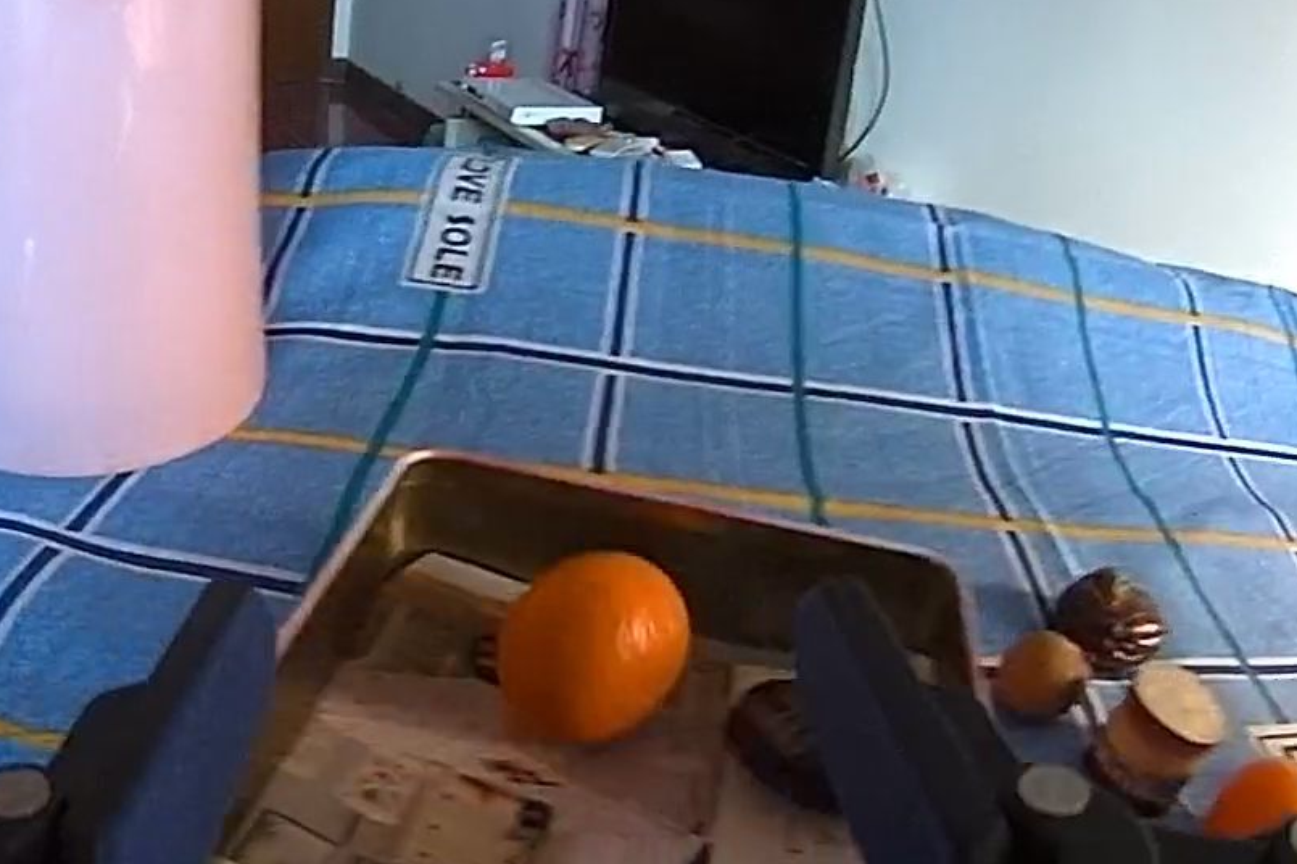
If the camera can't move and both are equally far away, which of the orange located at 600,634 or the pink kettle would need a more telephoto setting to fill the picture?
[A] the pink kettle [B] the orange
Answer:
B
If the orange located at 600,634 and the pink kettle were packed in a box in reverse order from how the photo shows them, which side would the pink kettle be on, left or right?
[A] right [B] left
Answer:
A
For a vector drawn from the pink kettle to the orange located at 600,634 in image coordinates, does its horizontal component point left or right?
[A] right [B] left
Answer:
A
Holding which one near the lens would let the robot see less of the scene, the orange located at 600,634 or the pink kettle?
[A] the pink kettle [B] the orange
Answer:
A
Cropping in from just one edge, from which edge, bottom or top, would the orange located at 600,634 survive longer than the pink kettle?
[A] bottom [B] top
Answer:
B
